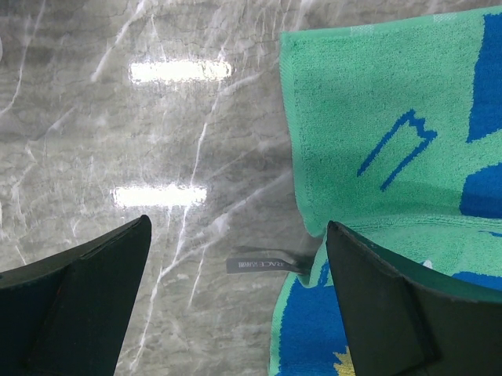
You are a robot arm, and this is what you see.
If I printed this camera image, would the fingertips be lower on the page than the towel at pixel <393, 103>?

Yes

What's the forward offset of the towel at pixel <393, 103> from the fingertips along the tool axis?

3.7 inches

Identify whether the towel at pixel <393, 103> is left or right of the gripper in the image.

Right

